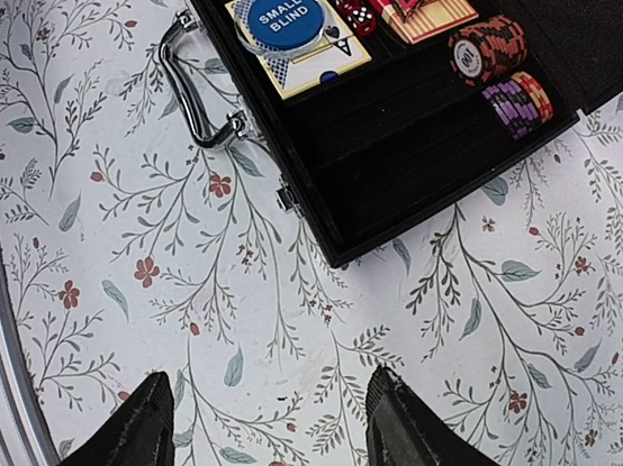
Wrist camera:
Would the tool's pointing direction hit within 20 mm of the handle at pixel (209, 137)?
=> No
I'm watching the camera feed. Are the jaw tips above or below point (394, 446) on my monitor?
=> In the image, the jaw tips are above point (394, 446).
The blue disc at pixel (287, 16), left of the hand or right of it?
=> For the blue disc at pixel (287, 16), it's right.
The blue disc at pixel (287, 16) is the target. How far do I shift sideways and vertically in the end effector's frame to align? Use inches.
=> It's 0.5 in to the right and 3.7 in up.
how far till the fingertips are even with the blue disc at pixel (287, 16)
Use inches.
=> 7.4 in in the pointing direction.
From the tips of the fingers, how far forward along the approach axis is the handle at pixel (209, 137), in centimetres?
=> Estimated 16.6 cm.
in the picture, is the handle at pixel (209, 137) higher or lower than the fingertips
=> The handle at pixel (209, 137) is higher in the picture.
